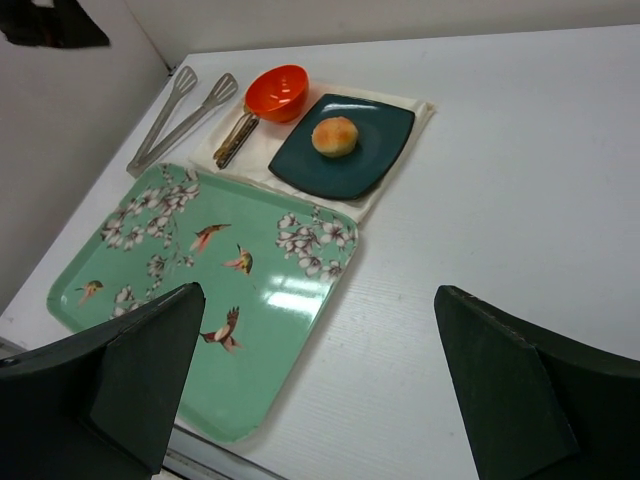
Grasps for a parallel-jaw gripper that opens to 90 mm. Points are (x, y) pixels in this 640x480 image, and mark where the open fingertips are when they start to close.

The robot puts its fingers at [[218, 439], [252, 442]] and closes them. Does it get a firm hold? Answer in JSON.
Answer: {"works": false, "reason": "finger_hits_object"}

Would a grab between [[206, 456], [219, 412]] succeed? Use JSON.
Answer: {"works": true}

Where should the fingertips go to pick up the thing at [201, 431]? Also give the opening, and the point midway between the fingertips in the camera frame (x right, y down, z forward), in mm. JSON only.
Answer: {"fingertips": [[210, 454], [221, 418]], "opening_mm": 37, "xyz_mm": [-110, 217, 430]}

